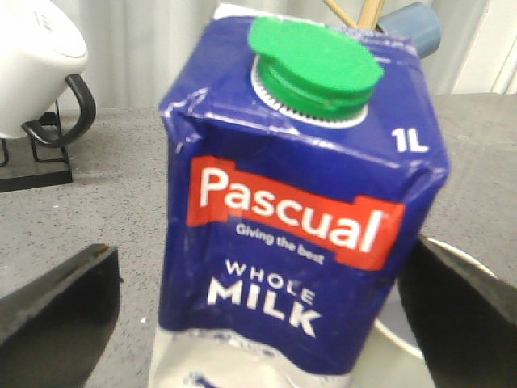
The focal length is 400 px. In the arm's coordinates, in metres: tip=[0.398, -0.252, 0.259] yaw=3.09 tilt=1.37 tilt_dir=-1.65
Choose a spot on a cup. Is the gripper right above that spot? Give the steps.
Cup: pixel (44, 54)
Spot straight below the gripper: (257, 291)
Gap right in the image: about -0.148 m
Gap up in the image: about 0.202 m
Image right, in the arm's axes = (cos(yaw), sin(yaw)) = (cos(3.09), sin(3.09)) = (-0.999, 0.052)
Image up, in the arm's axes = (-sin(yaw), cos(yaw)) = (-0.052, -0.999)
Move = gap right * image right + gap up * image up = -0.148 * (-0.999, 0.052) + 0.202 * (-0.052, -0.999) = (0.137, -0.209) m
Goal = tip + move = (0.398, -0.252) + (0.137, -0.209) = (0.535, -0.461) m
Length of the move = sqrt(0.137^2 + (-0.209)^2) = 0.250 m
Lined up (within 0.02 m)? 0.250 >= 0.02, so no
